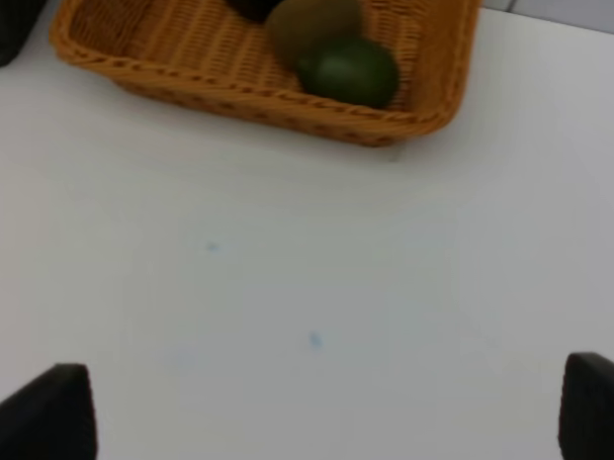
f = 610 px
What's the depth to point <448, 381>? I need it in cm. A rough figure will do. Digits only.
41
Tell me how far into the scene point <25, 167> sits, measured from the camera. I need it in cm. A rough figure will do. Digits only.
46
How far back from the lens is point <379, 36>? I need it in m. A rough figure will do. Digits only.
0.53
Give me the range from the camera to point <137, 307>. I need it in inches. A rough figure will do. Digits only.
16
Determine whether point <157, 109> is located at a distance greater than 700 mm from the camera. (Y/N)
N
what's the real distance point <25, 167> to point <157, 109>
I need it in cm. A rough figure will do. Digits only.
11
